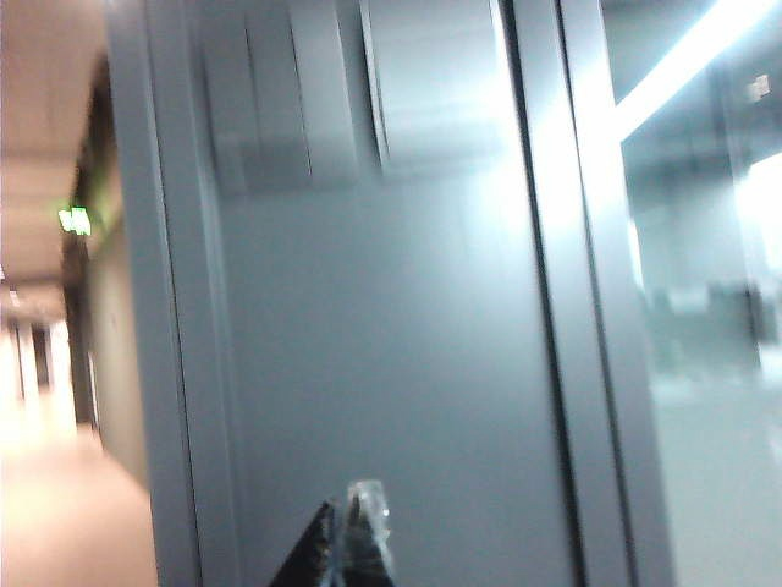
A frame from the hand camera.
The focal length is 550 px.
In which lateral direction, left or right, does the wider plate at <434, 80> sit relative to the gripper?
right
Tool tip moves 100 millimeters along its heading. Still short of the wider plate at <434, 80> afterwards? Reply YES or NO.
YES
